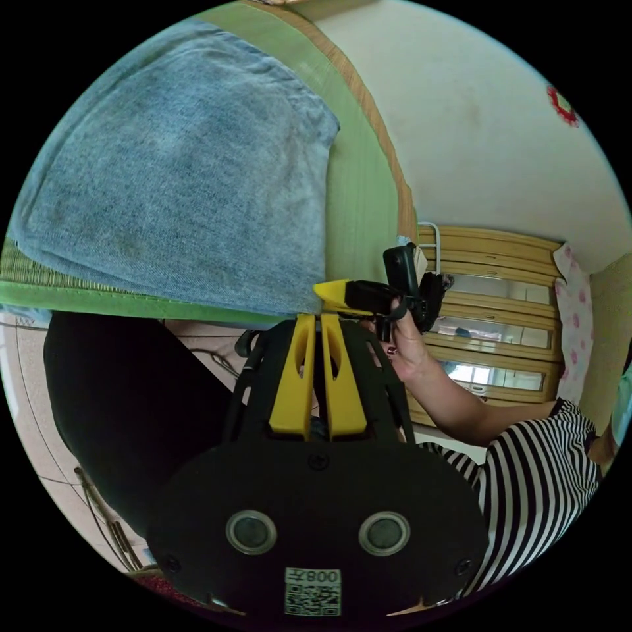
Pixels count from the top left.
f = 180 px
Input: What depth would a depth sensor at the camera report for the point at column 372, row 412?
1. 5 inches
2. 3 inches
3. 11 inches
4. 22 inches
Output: 2. 3 inches
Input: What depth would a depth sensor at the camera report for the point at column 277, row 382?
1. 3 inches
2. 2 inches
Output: 1. 3 inches
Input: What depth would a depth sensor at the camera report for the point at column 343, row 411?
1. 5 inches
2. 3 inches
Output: 2. 3 inches
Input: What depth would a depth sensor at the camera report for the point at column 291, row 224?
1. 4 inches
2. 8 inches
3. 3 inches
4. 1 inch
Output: 2. 8 inches
